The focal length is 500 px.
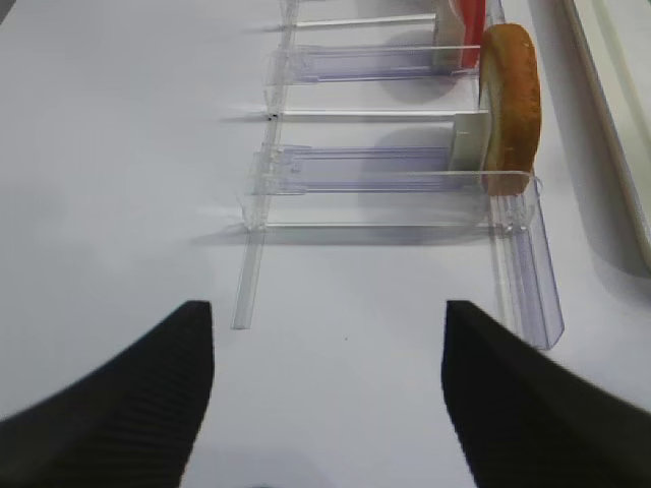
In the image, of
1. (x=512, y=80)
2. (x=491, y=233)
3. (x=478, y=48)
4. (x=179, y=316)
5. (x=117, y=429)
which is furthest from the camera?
(x=478, y=48)

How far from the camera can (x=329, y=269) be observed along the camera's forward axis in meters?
0.28

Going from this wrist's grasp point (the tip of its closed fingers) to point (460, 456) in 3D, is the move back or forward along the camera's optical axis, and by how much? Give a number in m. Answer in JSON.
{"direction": "forward", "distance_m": 0.100}

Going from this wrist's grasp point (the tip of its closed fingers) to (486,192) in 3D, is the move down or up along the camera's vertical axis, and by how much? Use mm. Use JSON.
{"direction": "up", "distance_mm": 44}

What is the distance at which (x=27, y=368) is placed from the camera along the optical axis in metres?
0.27

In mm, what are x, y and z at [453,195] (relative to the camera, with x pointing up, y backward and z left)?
(15, -297, -75)

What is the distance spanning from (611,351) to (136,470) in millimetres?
234

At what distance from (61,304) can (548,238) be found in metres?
0.27

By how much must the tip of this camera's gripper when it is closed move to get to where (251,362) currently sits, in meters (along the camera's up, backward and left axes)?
(-0.044, -0.133, 0.039)

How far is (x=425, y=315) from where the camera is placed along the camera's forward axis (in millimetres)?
259

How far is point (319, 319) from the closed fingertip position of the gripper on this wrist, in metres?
0.14

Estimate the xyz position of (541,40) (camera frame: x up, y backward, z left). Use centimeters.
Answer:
(12.9, -35.7, -15.3)

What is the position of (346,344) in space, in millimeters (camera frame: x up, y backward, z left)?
(-63, -254, -10)

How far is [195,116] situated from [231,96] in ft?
0.10

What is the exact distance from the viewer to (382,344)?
0.828 feet

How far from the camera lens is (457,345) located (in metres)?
0.11

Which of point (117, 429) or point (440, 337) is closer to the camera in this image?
point (117, 429)

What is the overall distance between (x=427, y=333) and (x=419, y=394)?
0.03 m

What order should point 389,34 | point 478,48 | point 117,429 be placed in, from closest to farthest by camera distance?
point 117,429 < point 478,48 < point 389,34

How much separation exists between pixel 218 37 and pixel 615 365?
0.35 metres

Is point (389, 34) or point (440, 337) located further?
point (389, 34)

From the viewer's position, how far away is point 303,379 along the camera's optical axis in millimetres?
246

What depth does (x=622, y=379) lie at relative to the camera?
0.763ft

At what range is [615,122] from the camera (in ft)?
0.96

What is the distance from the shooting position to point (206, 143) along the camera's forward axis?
1.114ft

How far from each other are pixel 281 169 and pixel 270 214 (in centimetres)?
3.5

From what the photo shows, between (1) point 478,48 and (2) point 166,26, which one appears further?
(2) point 166,26
